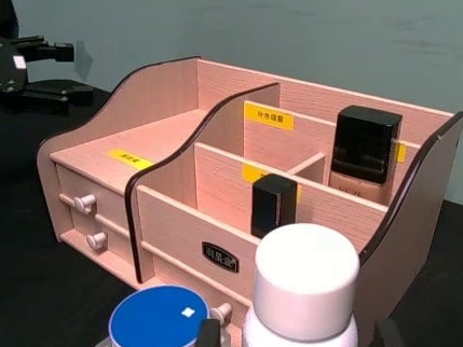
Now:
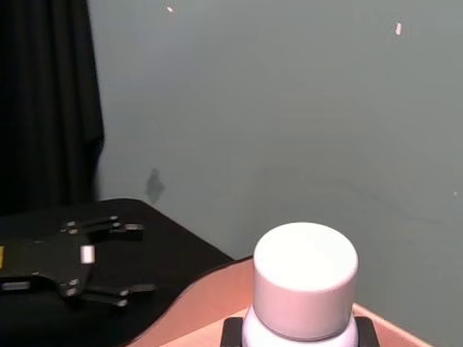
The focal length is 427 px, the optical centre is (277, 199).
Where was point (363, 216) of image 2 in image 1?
[285, 32]
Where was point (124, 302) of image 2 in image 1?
[65, 98]
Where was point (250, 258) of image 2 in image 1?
[185, 59]
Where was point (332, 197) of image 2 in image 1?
[256, 21]
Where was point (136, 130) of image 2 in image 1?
[50, 3]
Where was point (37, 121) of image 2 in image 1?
out of view
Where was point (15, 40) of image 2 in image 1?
out of view
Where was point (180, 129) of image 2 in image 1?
out of view
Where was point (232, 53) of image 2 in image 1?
out of view
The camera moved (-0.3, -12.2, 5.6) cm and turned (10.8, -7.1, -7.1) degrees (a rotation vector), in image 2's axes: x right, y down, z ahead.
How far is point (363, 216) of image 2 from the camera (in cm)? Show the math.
In image 1: (285, 32)
Lens distortion: small
Corrected for the turn = (285, 32) rotated by (-10.8, 7.1, 7.1) degrees = (352, 123)
Parallax in y = 123 - 216 = -93 px
Pixels from centre = 123 - 199 = -76 px
Depth = (focal length × move down - pixels from centre × move ahead) / parallax = (427 × (-12.2) - (-76) × 5.6) / (-93) = (-5209.4 - (-425.6)) / (-93) = -4783.8 / (-93) = 51.4 cm
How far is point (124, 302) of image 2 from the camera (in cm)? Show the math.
In image 1: (65, 98)
Lens distortion: small
Corrected for the turn = (65, 98) rotated by (-10.8, 7.1, 7.1) degrees = (141, 163)
Parallax in y = 163 - 302 = -139 px
Pixels from centre = 163 - 199 = -36 px
Depth = (focal length × move down - pixels from centre × move ahead) / parallax = (427 × (-12.2) - (-36) × 5.6) / (-139) = (-5209.4 - (-201.6)) / (-139) = -5007.8 / (-139) = 36.0 cm
